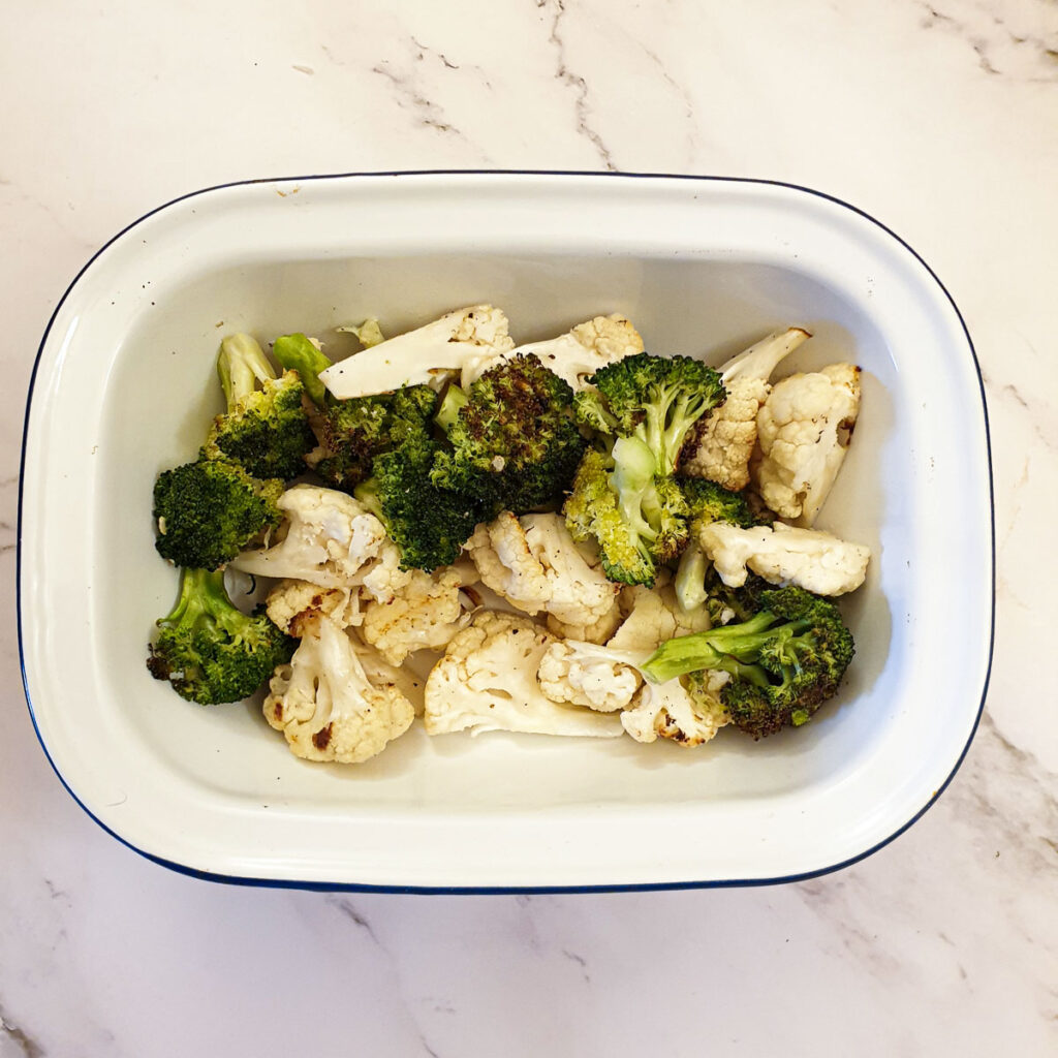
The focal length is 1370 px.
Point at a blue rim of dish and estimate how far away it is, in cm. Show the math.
Pixel: (533, 888)
Endpoints: (14, 577), (993, 532)
Apparent size = sqrt((993 - 14)^2 + (577 - 532)^2) = 980 px
Real size ≈ 27.8 cm
Distance from the camera = focal length * real size / apparent size = 1370 * 27.8 / 980 = 38.9 cm
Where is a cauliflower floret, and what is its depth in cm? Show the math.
Pixel: (502, 685)
Endpoints: (439, 661), (621, 729)
Apparent size = sqrt((621 - 439)^2 + (729 - 661)^2) = 194 px
Real size ≈ 6.1 cm
Distance from the camera = focal length * real size / apparent size = 1370 * 6.1 / 194 = 43.1 cm
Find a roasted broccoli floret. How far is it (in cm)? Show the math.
Pixel: (767, 659)
Endpoints: (647, 676), (851, 647)
Apparent size = sqrt((851 - 647)^2 + (676 - 647)^2) = 206 px
Real size ≈ 6.3 cm
Distance from the camera = focal length * real size / apparent size = 1370 * 6.3 / 206 = 41.9 cm
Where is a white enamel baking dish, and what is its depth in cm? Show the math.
Pixel: (499, 780)
Endpoints: (26, 528), (988, 535)
Apparent size = sqrt((988 - 26)^2 + (535 - 528)^2) = 962 px
Real size ≈ 27.9 cm
Distance from the camera = focal length * real size / apparent size = 1370 * 27.9 / 962 = 39.7 cm
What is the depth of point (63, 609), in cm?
38.5
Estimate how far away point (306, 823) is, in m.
0.40
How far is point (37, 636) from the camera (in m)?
0.38
